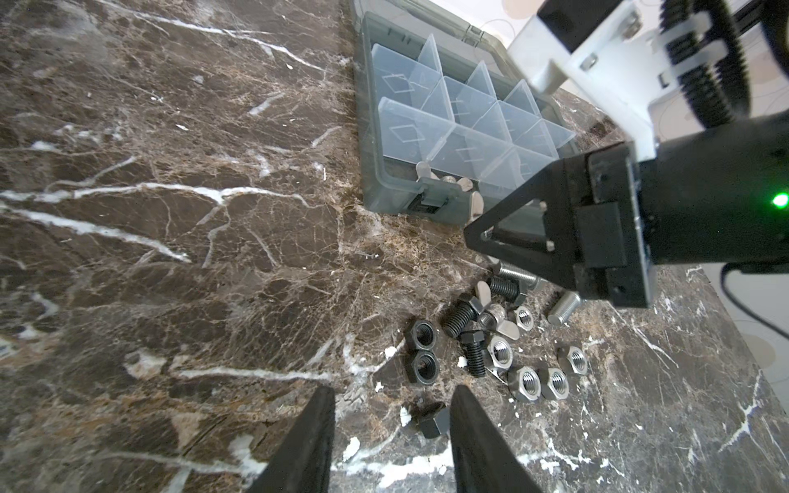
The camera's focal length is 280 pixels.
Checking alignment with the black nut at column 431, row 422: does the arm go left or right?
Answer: right
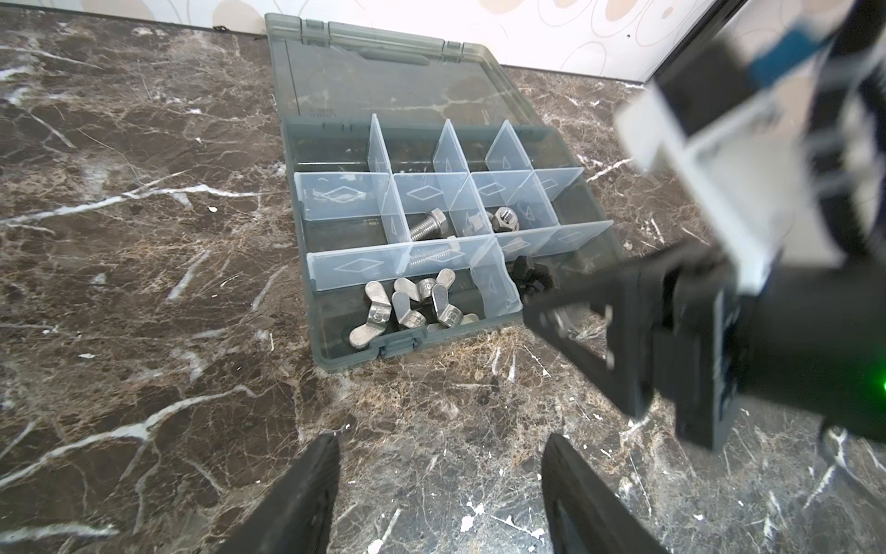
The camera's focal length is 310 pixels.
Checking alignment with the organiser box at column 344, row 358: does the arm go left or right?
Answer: left
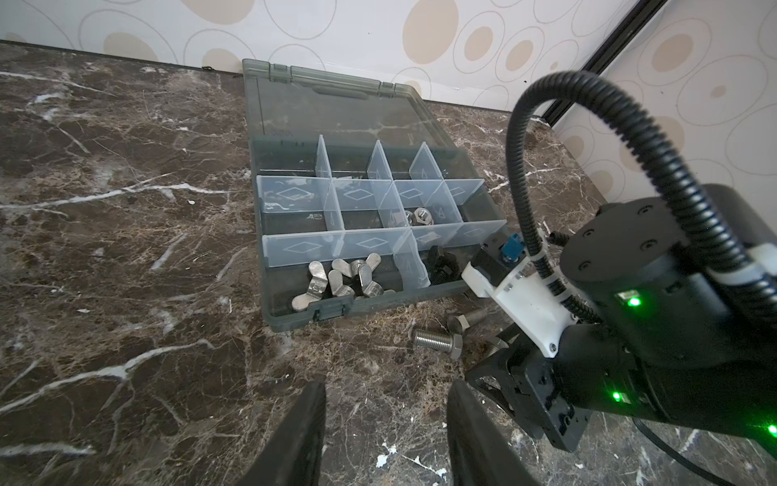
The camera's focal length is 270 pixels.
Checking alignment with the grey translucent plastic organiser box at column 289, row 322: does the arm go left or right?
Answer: left
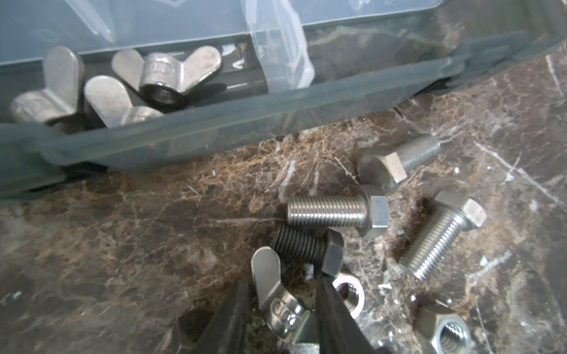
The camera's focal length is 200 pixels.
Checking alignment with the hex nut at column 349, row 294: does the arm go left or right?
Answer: right
